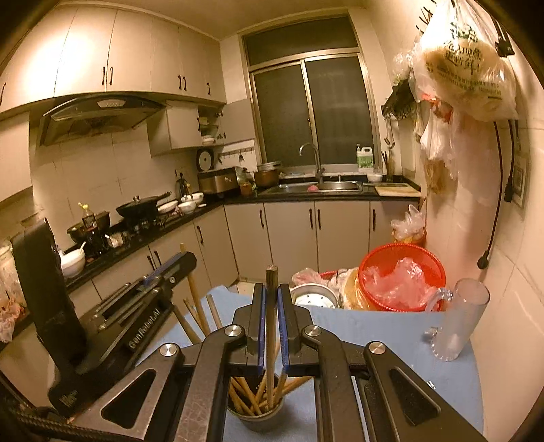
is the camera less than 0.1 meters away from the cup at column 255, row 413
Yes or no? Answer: No.
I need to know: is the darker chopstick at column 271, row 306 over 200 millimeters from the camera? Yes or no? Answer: No.
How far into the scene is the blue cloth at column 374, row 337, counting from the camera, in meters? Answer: Roughly 0.356 meters.
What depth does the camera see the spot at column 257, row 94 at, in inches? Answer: Roughly 68.6 inches.
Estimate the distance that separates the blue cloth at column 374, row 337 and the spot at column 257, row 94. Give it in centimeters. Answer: Roughly 215.4 centimeters.
